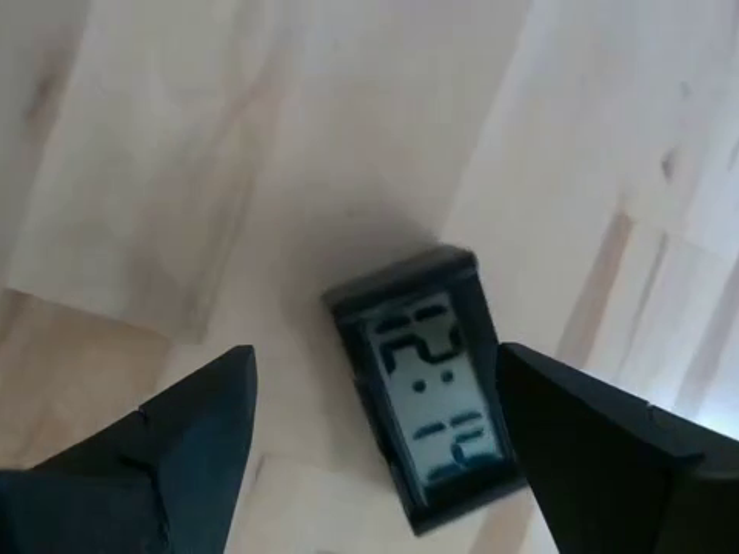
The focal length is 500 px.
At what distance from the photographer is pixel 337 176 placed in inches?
4.58

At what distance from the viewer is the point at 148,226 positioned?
10.8 centimetres

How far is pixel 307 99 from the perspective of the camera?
0.112 metres

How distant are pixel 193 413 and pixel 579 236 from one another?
0.350 ft

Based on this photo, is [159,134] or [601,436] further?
[159,134]

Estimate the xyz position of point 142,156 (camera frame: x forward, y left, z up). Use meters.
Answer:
(0.105, 0.049, 0.026)

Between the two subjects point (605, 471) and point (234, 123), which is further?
point (234, 123)

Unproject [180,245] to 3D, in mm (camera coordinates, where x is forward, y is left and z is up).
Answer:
(110, 42, 7)

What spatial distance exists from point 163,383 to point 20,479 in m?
0.081

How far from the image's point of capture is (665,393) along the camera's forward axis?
148mm

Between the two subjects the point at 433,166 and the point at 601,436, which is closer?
the point at 601,436

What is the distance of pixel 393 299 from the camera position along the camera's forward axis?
0.110 m

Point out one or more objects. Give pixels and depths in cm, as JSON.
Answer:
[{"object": "grey display", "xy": [430, 390], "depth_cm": 11.6}]

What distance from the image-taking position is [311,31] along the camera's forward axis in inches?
4.35

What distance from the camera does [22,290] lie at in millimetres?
103

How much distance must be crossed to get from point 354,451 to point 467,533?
0.137ft

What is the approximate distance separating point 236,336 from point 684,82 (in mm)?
133

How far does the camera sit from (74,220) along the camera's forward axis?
104 mm
